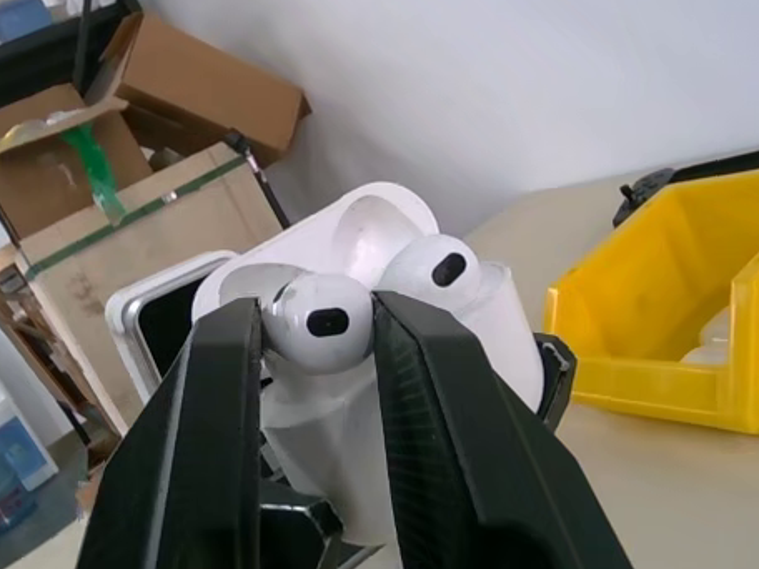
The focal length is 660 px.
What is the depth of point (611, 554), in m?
0.06
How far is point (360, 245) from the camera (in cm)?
12.9
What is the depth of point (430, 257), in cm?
11.5
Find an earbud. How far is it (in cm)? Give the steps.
Position in the image: (318, 318)
Endpoints: (317, 275), (317, 373)
Span in the image = 373 - 275 = 98 px
Real span: about 1.5 cm
Depth = focal length * real span / span in the image = 660 * 1.5 / 98 = 10.1 cm
